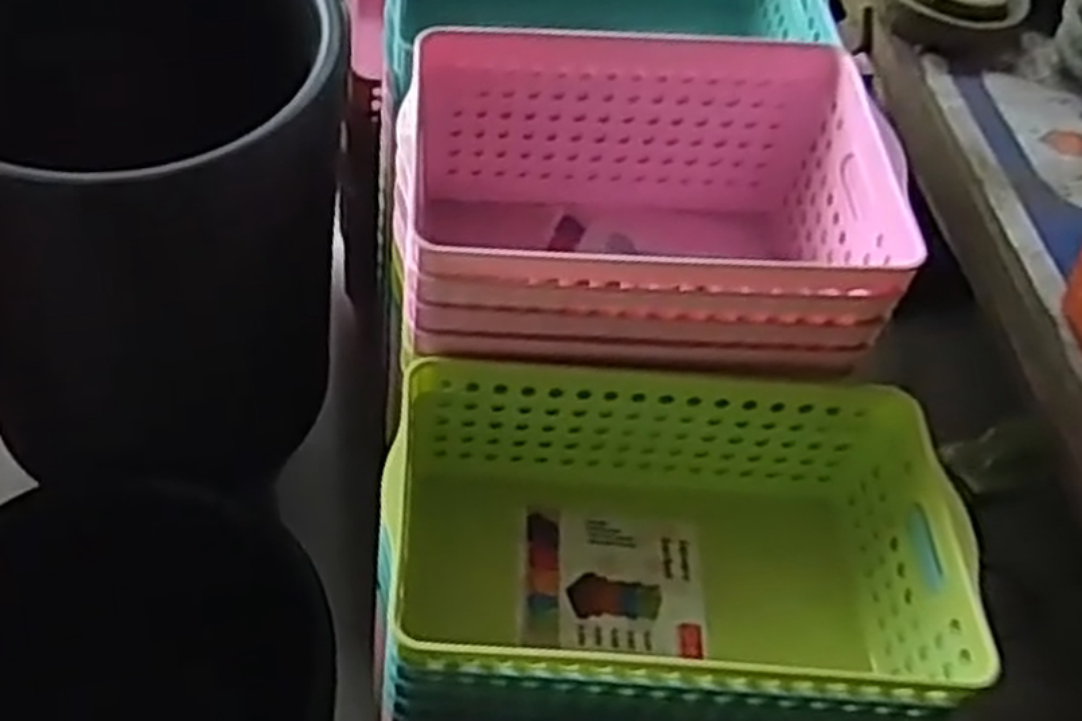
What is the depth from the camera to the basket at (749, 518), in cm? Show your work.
Edge pixels: (378, 533), (982, 571)
Actual size across the line of sight ≈ 33.0 cm
Size in pixels = √((982 - 378)² + (571 - 533)²) = 605 px
Focal length ≈ 1060 px
Depth = focal length · actual size / size in pixels = 1060 · 33.0 / 605 = 57.8 cm
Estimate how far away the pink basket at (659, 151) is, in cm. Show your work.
Edge pixels: (396, 125), (906, 188)
Actual size across the line of sight ≈ 30.8 cm
Size in pixels = √((906 - 396)² + (188 - 125)²) = 514 px
Depth = focal length · actual size / size in pixels = 1060 · 30.8 / 514 = 63.5 cm
